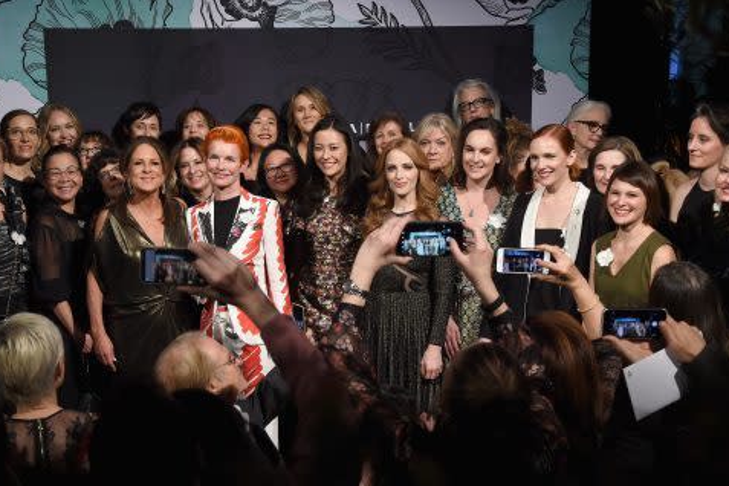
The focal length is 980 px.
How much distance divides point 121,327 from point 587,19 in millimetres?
3600

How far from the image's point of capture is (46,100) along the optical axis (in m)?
5.70

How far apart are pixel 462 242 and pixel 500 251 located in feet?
0.53

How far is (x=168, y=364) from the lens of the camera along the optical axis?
2.47 m

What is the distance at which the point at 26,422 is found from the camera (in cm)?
227

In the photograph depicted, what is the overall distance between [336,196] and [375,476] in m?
2.21

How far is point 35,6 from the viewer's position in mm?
5645

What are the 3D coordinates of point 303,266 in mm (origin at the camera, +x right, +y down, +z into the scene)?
(-257, 100, 4120)

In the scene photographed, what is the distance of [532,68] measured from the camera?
6.04m

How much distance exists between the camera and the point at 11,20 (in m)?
5.62

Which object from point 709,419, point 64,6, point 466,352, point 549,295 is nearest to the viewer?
point 709,419

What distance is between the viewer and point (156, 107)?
540 cm

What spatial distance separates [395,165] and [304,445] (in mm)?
2776

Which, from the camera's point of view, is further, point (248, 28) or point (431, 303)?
point (248, 28)

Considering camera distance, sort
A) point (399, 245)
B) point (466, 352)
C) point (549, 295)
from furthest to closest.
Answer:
point (549, 295), point (399, 245), point (466, 352)

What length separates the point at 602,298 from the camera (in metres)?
3.54

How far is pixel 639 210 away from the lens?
356cm

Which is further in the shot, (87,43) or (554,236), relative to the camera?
(87,43)

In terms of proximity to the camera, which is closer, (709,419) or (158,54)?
(709,419)

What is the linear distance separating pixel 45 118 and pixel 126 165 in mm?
1223

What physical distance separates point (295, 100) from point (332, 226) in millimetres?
1354

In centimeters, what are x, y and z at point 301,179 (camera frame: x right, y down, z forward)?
(-29, -29, 446)

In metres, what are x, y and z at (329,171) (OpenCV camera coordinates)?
(-0.15, -0.31, 4.26)
